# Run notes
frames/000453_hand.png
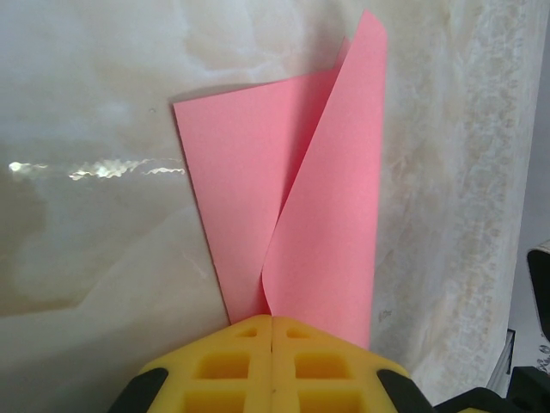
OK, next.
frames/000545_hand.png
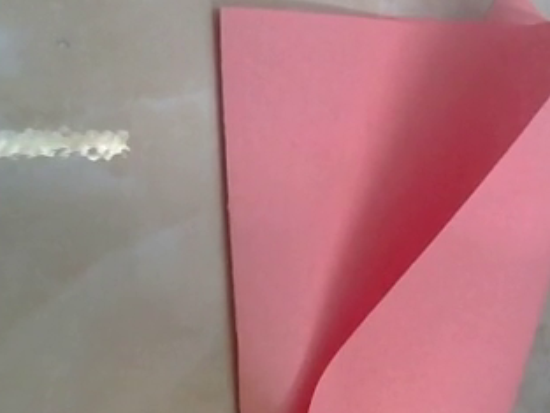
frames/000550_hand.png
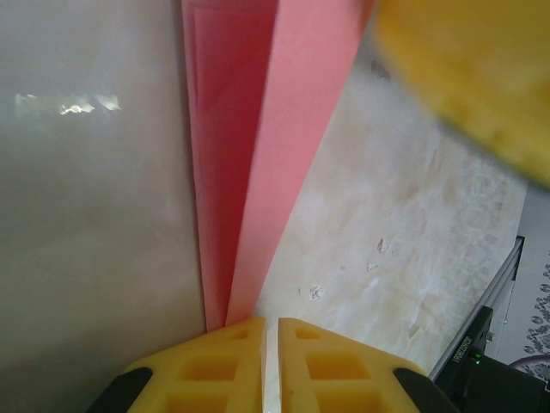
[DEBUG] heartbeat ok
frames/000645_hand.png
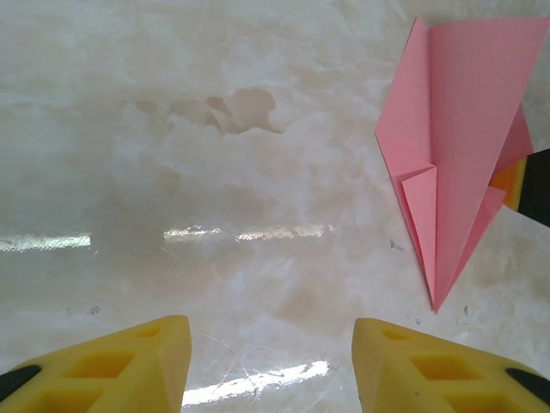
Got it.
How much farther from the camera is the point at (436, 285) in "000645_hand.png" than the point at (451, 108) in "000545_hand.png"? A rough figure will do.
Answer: 13cm
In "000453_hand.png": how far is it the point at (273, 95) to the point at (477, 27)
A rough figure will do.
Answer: approximately 20cm
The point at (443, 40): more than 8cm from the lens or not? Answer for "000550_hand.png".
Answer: nope
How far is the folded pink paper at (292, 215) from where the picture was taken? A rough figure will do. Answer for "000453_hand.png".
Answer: approximately 10cm
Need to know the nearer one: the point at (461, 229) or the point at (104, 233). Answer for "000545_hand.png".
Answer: the point at (104, 233)
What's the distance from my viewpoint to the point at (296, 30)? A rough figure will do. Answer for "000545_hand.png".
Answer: approximately 9cm
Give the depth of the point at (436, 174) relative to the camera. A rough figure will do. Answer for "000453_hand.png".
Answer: approximately 19cm
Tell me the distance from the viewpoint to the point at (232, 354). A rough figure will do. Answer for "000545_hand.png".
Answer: approximately 9cm
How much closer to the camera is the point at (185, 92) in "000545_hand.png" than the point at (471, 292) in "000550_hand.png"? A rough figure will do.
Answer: 24cm
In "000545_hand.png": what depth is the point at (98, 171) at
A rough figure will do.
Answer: approximately 7cm
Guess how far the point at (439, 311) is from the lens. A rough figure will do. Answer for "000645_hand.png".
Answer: approximately 23cm
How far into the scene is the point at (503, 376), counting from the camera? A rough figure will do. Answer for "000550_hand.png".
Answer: approximately 28cm
